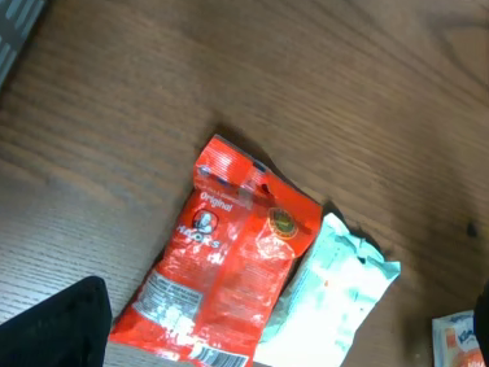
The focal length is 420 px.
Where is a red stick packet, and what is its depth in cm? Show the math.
Position in the image: (196, 318)
Edges: (170, 240), (278, 294)
Span in pixels = sqrt((278 - 170)^2 + (294 - 240)^2) = 121 px
True span: about 9.0 cm
Depth = focal length * true span / span in pixels = 420 * 9.0 / 121 = 31.2 cm
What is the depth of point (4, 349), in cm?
6.3
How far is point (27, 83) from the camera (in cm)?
29.7
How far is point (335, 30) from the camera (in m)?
0.370
